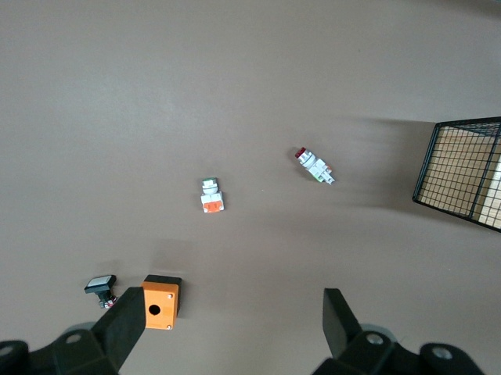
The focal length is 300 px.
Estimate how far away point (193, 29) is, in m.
0.541
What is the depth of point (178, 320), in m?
0.634
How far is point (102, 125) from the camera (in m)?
0.564
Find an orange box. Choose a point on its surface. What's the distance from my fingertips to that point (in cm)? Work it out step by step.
Where the fingertips would meet: at (233, 305), depth ≈ 16.4 cm
Orange box: at (162, 289), depth ≈ 56.5 cm
Ahead = object depth - fingertip depth = 56.5 - 16.4 = 40.1 cm
Right of the fingertips ≈ -15.9 cm
Down from the fingertips ≈ 12.2 cm
Straight-line distance = sqrt(ahead^2 + right^2 + down^2) = sqrt(40.1^2 + (-15.9)^2 + 12.2^2) = 44.8 cm
